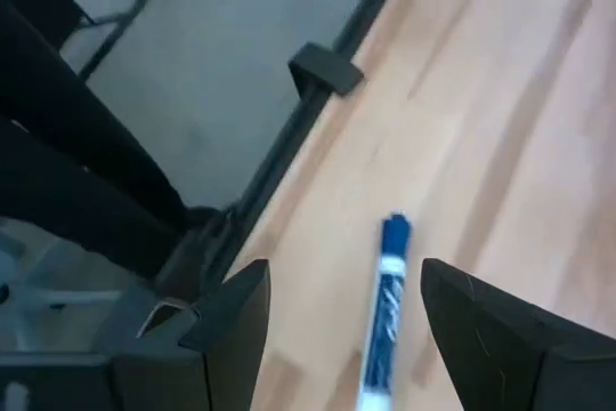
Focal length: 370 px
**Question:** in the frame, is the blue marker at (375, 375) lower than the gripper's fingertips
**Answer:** Yep

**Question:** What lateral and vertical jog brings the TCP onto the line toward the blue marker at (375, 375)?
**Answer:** Right 2.5cm / down 10.0cm

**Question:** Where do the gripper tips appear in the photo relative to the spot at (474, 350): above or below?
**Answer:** Above

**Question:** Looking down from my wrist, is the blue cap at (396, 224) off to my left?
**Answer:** Nope

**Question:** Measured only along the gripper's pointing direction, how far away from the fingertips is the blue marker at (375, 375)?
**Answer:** ~6.0cm

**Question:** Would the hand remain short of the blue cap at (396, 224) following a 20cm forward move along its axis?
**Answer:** Nope

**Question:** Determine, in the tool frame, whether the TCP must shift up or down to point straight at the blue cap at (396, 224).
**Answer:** Down

